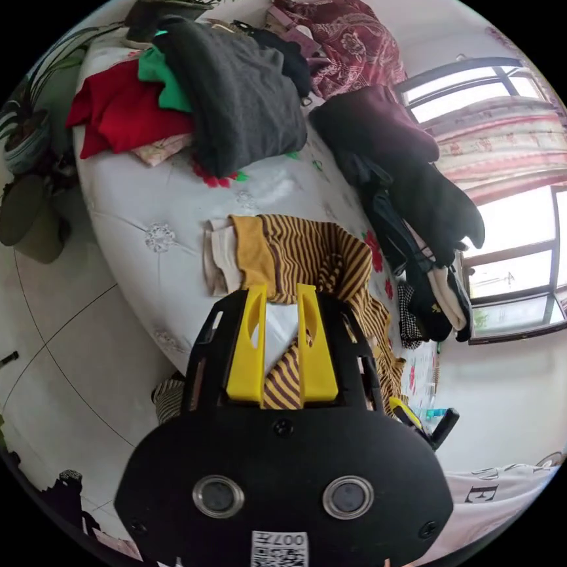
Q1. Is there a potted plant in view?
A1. Yes, on the left

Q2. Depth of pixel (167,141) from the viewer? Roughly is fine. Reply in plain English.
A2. Approximately 17cm.

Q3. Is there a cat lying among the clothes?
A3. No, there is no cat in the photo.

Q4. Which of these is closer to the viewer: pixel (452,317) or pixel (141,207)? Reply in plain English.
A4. Pixel (141,207) sits closer.

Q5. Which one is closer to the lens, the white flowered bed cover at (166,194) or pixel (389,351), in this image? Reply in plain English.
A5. The white flowered bed cover at (166,194), I think.

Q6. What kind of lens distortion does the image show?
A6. Circular fisheye distortion

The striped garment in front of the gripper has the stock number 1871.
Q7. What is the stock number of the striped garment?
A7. The striped garment's stock number is 1871.

